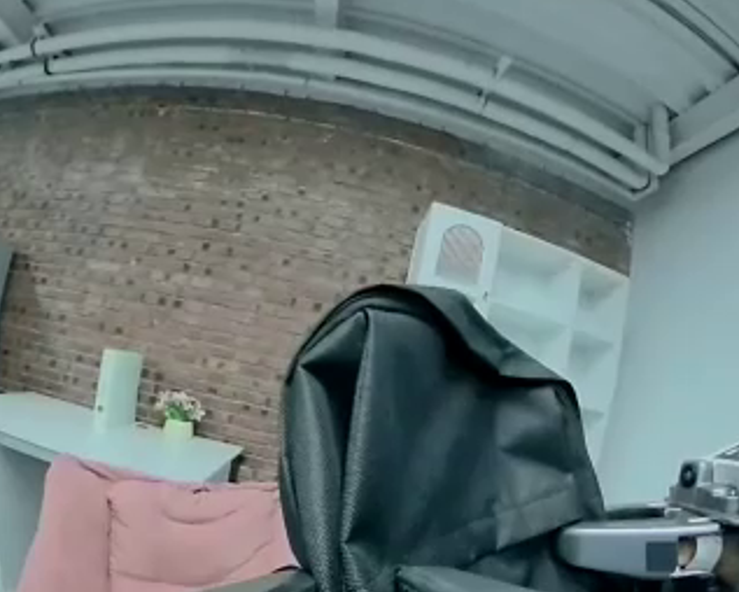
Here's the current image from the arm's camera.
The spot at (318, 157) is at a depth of 176.9 centimeters.
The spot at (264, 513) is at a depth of 66.9 centimeters.
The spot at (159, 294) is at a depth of 154.0 centimeters.
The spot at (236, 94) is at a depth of 181.4 centimeters.
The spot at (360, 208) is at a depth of 173.1 centimeters.
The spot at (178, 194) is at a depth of 165.6 centimeters.
